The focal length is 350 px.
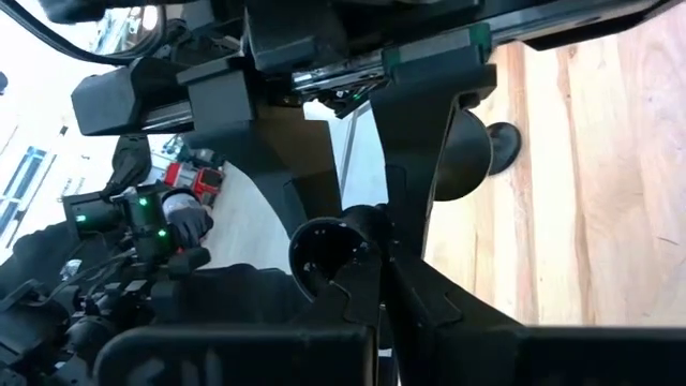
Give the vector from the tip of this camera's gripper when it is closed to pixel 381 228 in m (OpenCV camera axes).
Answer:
(0.001, -0.008, 0.001)

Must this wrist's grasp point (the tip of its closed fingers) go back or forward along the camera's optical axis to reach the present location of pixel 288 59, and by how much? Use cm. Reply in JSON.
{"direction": "back", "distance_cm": 2.0}

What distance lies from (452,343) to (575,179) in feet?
1.190

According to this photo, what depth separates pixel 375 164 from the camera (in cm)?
243.9

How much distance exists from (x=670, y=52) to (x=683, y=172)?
0.118 metres

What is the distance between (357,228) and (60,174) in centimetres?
519.7

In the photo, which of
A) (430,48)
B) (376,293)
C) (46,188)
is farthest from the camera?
(46,188)

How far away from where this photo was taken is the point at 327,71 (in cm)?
10.7

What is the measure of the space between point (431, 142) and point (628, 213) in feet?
0.970

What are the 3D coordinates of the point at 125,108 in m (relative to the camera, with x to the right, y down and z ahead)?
(-0.072, -0.029, 0.113)

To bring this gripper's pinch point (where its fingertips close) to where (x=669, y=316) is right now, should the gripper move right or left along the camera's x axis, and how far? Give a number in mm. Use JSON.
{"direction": "right", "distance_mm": 229}

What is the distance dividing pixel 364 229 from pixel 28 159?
16.793 ft

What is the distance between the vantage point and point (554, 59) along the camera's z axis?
1.337 feet

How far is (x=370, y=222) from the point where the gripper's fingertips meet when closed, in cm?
1.0

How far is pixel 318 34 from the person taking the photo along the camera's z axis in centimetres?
8.6

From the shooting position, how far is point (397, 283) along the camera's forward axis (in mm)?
82

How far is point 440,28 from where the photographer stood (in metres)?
0.093

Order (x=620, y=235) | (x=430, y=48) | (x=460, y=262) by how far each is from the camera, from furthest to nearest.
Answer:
1. (x=460, y=262)
2. (x=620, y=235)
3. (x=430, y=48)

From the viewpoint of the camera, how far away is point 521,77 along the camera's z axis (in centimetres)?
44.2

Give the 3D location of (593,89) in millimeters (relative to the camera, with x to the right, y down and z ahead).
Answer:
(259, -110, 356)

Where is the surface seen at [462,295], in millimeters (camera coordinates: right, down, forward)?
(23, 20, 69)

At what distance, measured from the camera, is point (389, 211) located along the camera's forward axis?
0.108 metres

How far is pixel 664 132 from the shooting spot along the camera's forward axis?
0.292 m

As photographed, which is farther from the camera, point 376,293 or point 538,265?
point 538,265

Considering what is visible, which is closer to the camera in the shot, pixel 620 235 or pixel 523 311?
pixel 620 235

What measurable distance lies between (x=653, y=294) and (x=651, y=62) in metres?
0.212

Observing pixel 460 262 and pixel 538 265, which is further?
pixel 460 262
